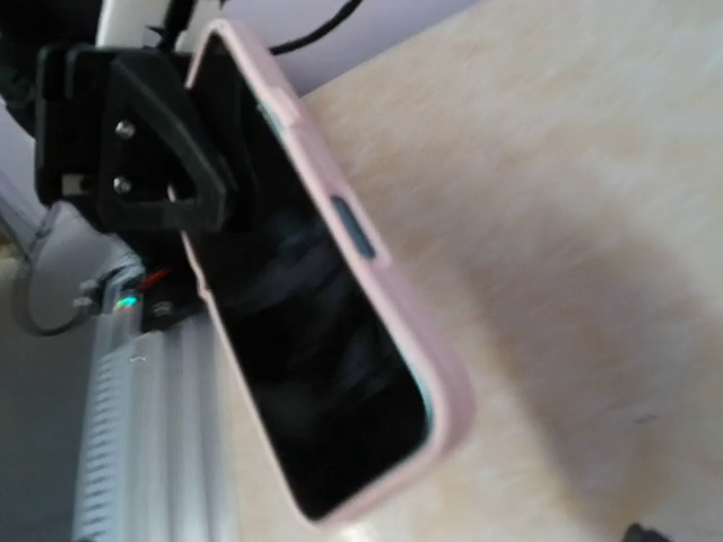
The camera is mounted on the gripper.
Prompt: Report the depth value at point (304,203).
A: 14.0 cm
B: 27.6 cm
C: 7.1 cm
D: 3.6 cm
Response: A

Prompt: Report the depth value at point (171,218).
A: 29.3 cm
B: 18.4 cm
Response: B

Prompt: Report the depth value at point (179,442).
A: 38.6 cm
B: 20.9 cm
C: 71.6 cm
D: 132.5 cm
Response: A

